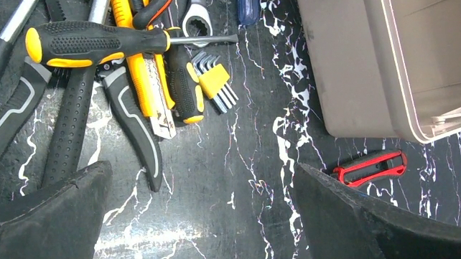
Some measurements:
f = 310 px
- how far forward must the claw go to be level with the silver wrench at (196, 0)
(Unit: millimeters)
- roughly 202 millimeters
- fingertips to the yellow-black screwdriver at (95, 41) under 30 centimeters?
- yes
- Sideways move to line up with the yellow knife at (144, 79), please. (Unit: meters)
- 0.048 meters left
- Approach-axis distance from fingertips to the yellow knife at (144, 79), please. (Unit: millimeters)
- roughly 112 millimeters
